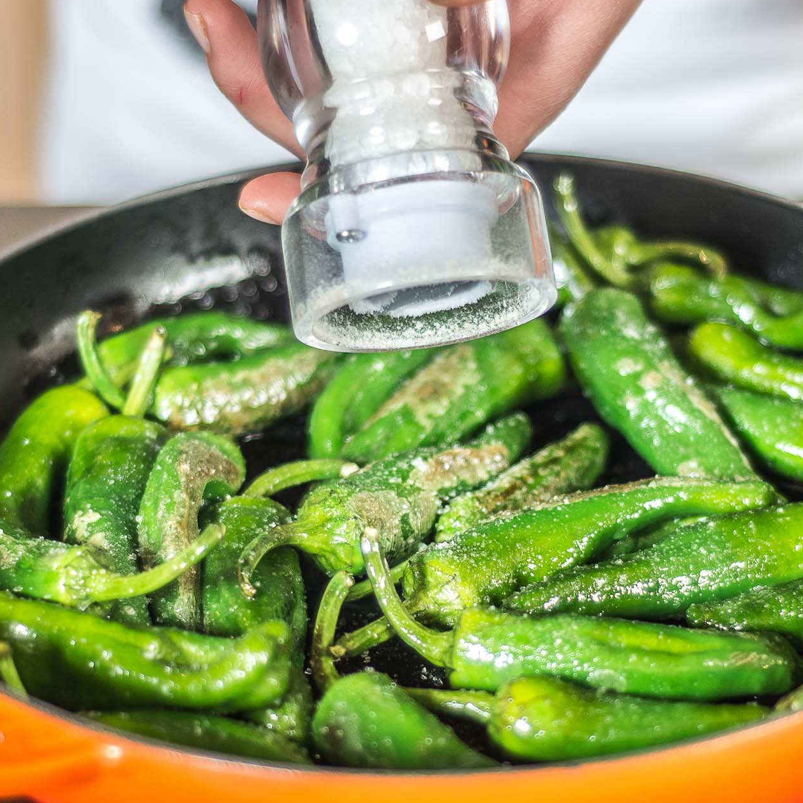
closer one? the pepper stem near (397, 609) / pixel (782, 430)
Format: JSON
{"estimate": "pepper stem near (397, 609)"}
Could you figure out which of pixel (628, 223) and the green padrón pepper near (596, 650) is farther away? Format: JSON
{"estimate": "pixel (628, 223)"}
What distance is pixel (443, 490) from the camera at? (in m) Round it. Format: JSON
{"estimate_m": 0.45}
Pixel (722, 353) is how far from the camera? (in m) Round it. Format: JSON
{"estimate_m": 0.51}
